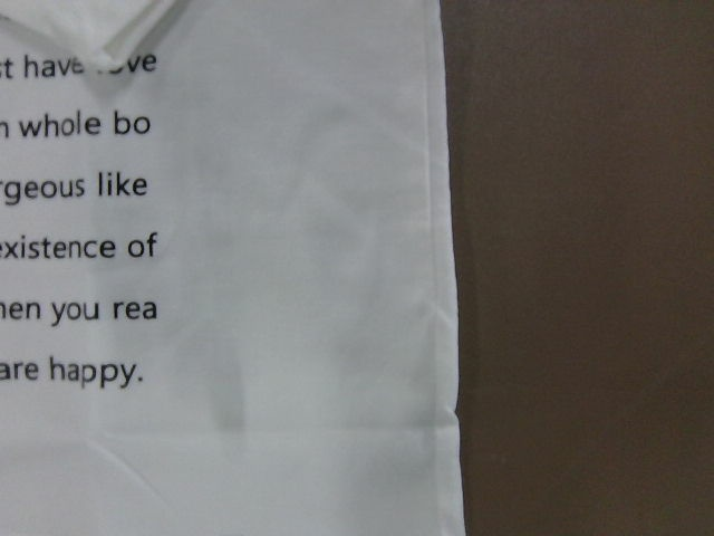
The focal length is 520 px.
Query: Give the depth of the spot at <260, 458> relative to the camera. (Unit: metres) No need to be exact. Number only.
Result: 0.18
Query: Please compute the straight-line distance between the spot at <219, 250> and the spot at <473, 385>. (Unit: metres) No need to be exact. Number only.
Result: 0.10
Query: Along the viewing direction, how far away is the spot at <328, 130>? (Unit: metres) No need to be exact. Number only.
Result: 0.18
